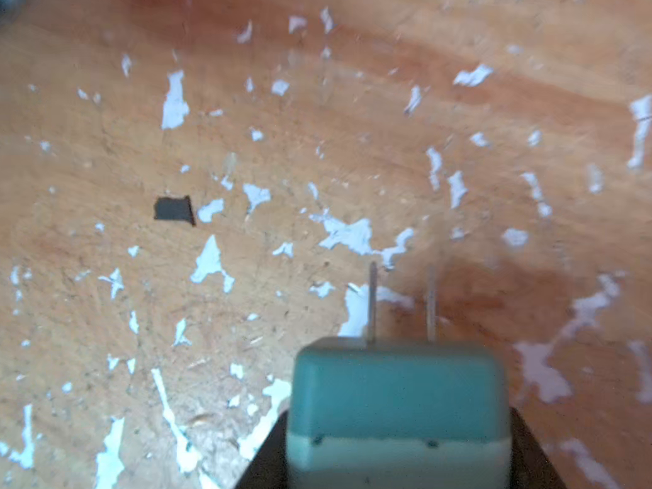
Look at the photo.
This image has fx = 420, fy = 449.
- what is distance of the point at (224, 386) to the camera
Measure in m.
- 0.137 metres.
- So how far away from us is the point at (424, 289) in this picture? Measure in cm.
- 12.4 centimetres.
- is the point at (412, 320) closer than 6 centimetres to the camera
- No.
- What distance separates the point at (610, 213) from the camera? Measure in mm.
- 111 millimetres.
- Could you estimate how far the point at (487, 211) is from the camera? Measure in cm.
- 12.1 centimetres.
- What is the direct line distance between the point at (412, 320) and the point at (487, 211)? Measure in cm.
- 3.8 centimetres.
